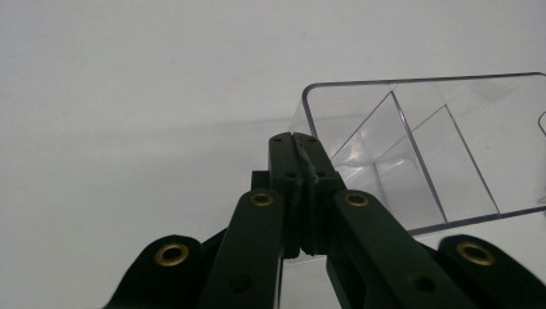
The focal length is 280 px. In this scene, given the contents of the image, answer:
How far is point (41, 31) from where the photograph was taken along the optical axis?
0.720ft

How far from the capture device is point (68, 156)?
0.18 meters

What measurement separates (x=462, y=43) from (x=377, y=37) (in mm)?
98

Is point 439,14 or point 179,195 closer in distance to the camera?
point 179,195

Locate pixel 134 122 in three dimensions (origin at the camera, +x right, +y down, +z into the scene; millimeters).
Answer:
(-100, -23, 201)

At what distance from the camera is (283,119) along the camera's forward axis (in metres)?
0.22

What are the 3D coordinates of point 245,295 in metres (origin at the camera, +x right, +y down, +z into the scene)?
(-0.005, 0.024, 0.048)

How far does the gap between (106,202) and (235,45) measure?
0.523 feet

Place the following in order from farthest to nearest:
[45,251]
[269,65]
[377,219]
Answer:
[269,65], [45,251], [377,219]

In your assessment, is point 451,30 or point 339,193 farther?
point 451,30

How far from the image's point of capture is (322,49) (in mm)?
256

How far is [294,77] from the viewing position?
23.8cm

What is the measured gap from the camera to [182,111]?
210 millimetres

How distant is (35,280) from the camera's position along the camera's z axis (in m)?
0.15

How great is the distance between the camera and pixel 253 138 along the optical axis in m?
0.21

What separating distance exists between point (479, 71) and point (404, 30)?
8.4 centimetres

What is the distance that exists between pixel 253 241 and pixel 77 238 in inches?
6.17
